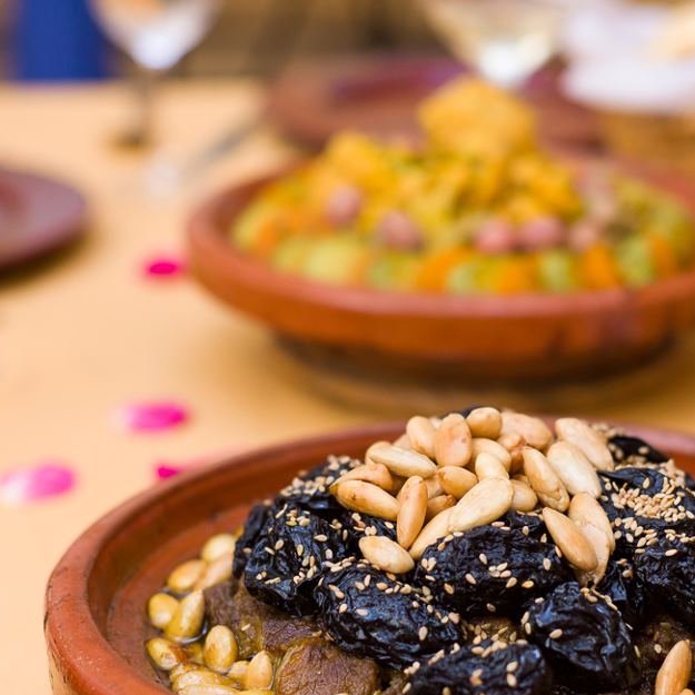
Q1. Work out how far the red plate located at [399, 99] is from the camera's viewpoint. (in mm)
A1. 1711 mm.

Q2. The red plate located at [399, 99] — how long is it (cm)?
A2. 25.4 cm.

